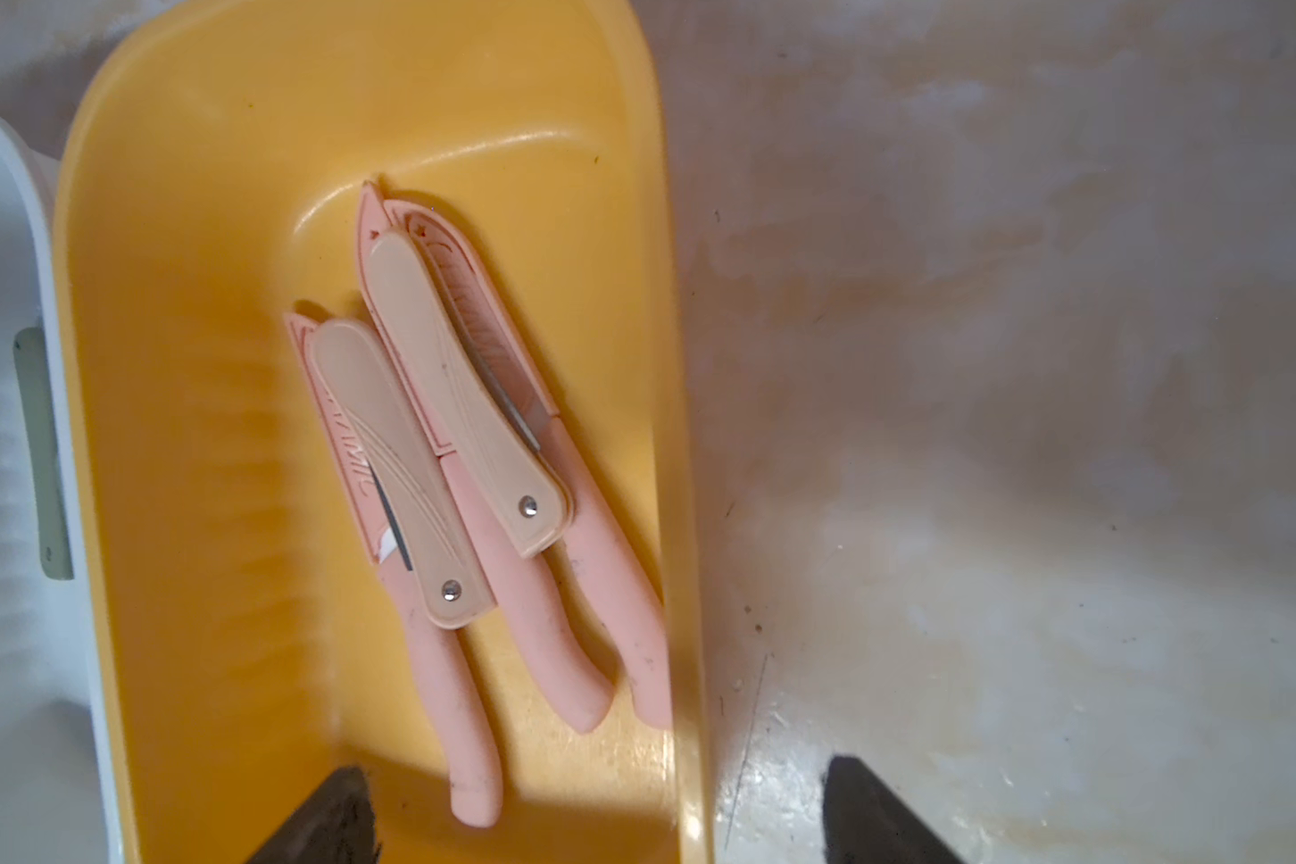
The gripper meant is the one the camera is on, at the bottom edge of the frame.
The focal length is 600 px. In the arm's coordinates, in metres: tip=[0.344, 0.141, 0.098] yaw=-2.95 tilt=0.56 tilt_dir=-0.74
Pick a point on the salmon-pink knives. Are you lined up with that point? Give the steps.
Salmon-pink knives: pixel (468, 426)
Going straight down, the gripper lands at: (691, 651)
Offset right in the image ≈ -0.069 m
Offset up in the image ≈ 0.062 m
Image right, in the arm's axes = (cos(yaw), sin(yaw)) = (cos(-2.95), sin(-2.95)) = (-0.982, -0.190)
Image up, in the arm's axes = (-sin(yaw), cos(yaw)) = (0.190, -0.982)
Move = offset right · image right + offset up · image up = -0.069 · (-0.982, -0.190) + 0.062 · (0.190, -0.982) = (0.080, -0.048) m
New position = tip + move = (0.344, 0.141) + (0.080, -0.048) = (0.424, 0.093) m
Distance to move = √(0.080² + (-0.048)²) = 0.093 m
Lined up (within 0.02 m)? 0.093 ≥ 0.02, so no
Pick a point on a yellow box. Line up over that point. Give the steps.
Yellow box: pixel (189, 407)
Going straight down, the gripper lands at: (691, 651)
Offset right in the image ≈ -0.158 m
Offset up in the image ≈ 0.067 m
Image right, in the arm's axes = (cos(yaw), sin(yaw)) = (cos(-2.95), sin(-2.95)) = (-0.982, -0.190)
Image up, in the arm's axes = (-sin(yaw), cos(yaw)) = (0.190, -0.982)
Move = offset right · image right + offset up · image up = -0.158 · (-0.982, -0.190) + 0.067 · (0.190, -0.982) = (0.168, -0.036) m
New position = tip + move = (0.344, 0.141) + (0.168, -0.036) = (0.512, 0.105) m
Distance to move = √(0.168² + (-0.036)²) = 0.172 m
Lined up to begin with (within 0.02 m)? 0.172 ≥ 0.02, so no
